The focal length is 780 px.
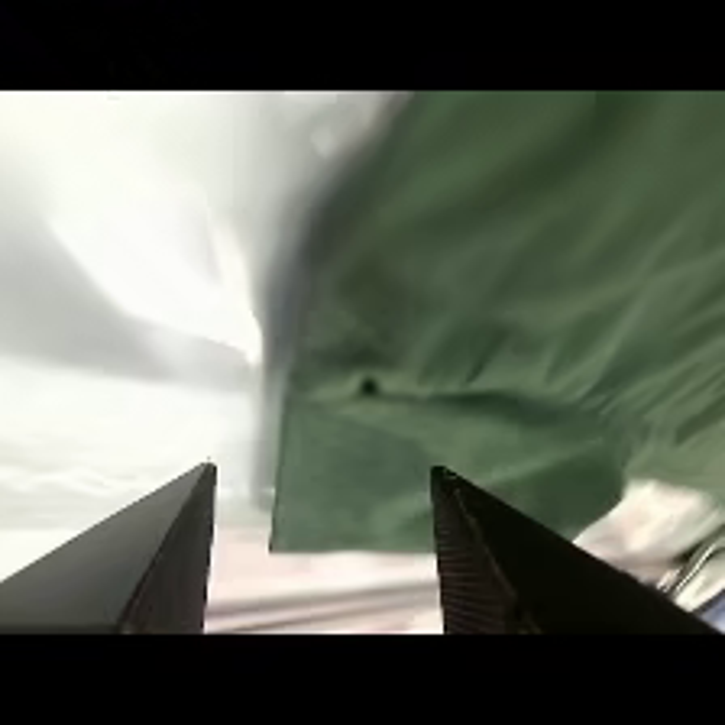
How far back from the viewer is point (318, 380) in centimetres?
21.3

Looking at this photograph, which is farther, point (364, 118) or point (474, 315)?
point (474, 315)

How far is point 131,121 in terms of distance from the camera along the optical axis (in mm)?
128

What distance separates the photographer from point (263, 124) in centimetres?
14.0

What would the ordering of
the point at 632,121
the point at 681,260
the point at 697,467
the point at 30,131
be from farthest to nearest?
the point at 697,467
the point at 681,260
the point at 632,121
the point at 30,131

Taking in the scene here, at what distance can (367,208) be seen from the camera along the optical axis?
0.555 ft

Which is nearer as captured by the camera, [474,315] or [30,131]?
[30,131]

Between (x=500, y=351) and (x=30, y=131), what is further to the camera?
(x=500, y=351)

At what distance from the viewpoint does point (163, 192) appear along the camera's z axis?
14.1cm

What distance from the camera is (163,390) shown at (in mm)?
186

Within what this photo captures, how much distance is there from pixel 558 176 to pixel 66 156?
0.118 meters

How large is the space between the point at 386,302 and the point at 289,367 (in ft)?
0.099

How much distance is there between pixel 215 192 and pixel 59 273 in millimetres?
33

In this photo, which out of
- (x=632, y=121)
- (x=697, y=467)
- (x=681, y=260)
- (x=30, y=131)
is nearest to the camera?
(x=30, y=131)

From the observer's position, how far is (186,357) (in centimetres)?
18.1

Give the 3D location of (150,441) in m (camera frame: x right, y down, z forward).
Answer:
(-0.048, 0.017, 0.201)

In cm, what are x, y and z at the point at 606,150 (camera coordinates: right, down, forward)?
(6.6, -5.6, 19.2)

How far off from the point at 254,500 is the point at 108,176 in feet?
0.460

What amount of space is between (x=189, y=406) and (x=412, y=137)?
8.6cm

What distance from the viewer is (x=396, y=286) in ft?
0.642

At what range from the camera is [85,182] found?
133 mm

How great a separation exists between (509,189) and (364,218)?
40mm

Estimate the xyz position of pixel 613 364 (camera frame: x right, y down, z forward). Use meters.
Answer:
(0.105, -0.004, 0.297)
